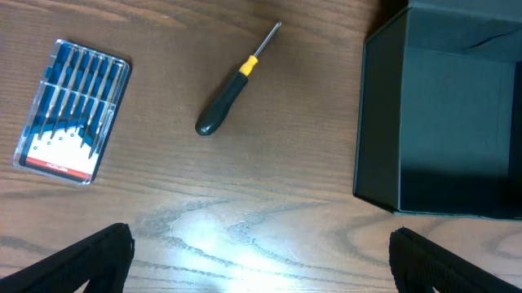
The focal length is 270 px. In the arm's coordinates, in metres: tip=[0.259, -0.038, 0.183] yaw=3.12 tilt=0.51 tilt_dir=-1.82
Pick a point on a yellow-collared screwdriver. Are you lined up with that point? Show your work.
Yellow-collared screwdriver: pixel (213, 116)
Spot straight below the gripper: (239, 183)
Offset right in the image ~ -0.028 m
Offset up in the image ~ 0.069 m
Image right, in the arm's axes = (cos(yaw), sin(yaw)) = (cos(3.12), sin(3.12)) = (-1.000, 0.022)
Image up, in the arm's axes = (-sin(yaw), cos(yaw)) = (-0.022, -1.000)
Move = offset right * image right + offset up * image up = -0.028 * (-1.000, 0.022) + 0.069 * (-0.022, -1.000) = (0.026, -0.070) m
Goal = tip + move = (0.259, -0.038) + (0.026, -0.070) = (0.285, -0.108) m
Distance to move = sqrt(0.026**2 + (-0.070)**2) = 0.075 m
Lined up (within 0.02 m)? 0.075 >= 0.02, so no
